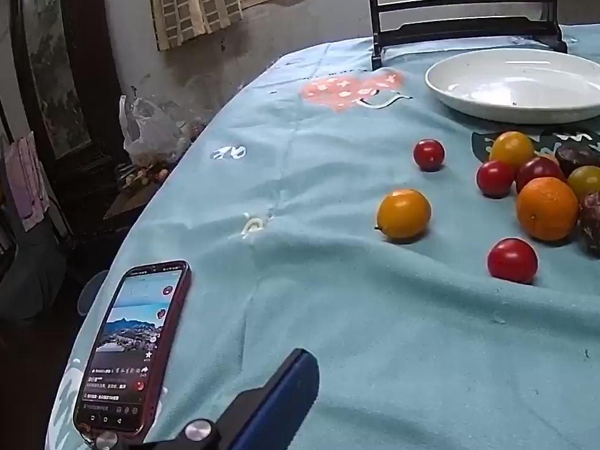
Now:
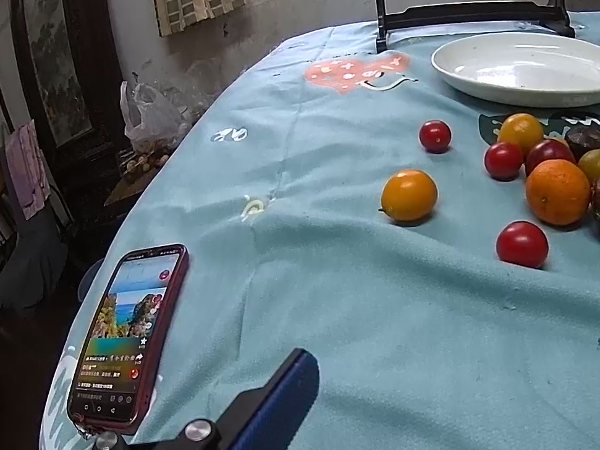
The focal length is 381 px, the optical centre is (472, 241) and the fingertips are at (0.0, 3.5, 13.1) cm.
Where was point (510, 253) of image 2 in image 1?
[500, 269]
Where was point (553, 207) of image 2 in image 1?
[542, 224]
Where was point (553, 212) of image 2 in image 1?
[542, 229]
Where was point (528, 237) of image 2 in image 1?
[518, 253]
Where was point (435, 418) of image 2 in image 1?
[427, 427]
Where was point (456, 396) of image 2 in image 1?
[446, 406]
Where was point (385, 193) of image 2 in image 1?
[381, 212]
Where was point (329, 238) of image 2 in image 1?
[326, 256]
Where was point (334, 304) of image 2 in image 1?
[331, 319]
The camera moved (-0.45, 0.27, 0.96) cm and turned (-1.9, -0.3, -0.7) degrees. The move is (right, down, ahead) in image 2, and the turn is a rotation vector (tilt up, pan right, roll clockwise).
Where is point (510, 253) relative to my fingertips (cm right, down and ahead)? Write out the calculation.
Match in image 1: (500, 269)
Lens distortion: small
With the camera's turn undone = (500, 269) rotated by (1.9, 0.3, 0.7) degrees = (502, 257)
Parallax in x = 502 − 510 = -8 px, too small to triangulate
Estimated depth ≈ 22.1 cm
Right of the camera = (x − centre x) × depth ÷ focal length = (510 − 472) × 22.1 ÷ 381 = 2.2 cm
Down from the camera = (y − centre y) × depth ÷ focal length = (253 − 241) × 22.1 ÷ 381 = 0.7 cm
From the fingertips = (right, down, depth) − fingertips = (2.2, 0.7, 22.1) − (0.0, 3.5, 13.1) = (2.2, -2.8, 9.0) cm
Between the fingers? no
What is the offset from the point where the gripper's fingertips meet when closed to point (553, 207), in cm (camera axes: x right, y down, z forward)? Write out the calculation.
Match in image 1: (542, 224)
Lens distortion: small
With the camera's turn undone = (542, 224) rotated by (1.9, 0.3, 0.7) degrees = (544, 212)
Parallax in x = 544 − 553 = -9 px, too small to triangulate
Estimated depth ≈ 24.4 cm
Right of the camera = (x − centre x) × depth ÷ focal length = (553 − 472) × 24.4 ÷ 381 = 5.2 cm
Down from the camera = (y − centre y) × depth ÷ focal length = (207 − 241) × 24.4 ÷ 381 = -2.2 cm
From the fingertips = (right, down, depth) − fingertips = (5.2, -2.2, 24.4) − (0.0, 3.5, 13.1) = (5.2, -5.7, 11.3) cm
Between the fingers? no
